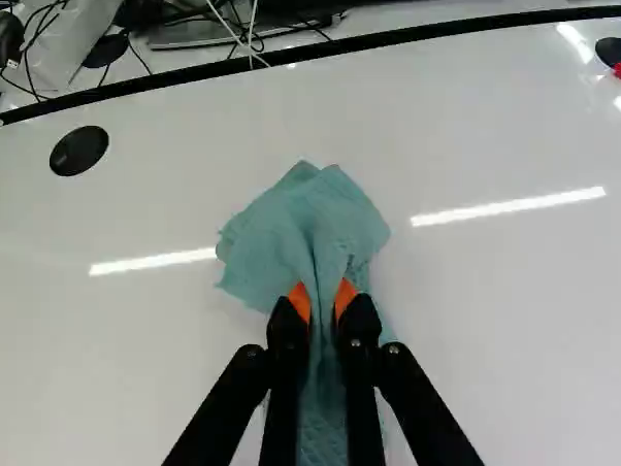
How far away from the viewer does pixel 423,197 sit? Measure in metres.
About 0.282m.
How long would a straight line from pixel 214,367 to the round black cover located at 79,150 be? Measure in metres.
About 0.372m.
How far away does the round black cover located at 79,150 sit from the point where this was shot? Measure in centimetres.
About 36.9cm.
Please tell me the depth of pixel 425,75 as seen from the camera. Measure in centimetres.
About 35.9cm.
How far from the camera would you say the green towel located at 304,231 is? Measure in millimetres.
About 177mm.
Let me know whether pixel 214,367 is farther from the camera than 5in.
Yep.
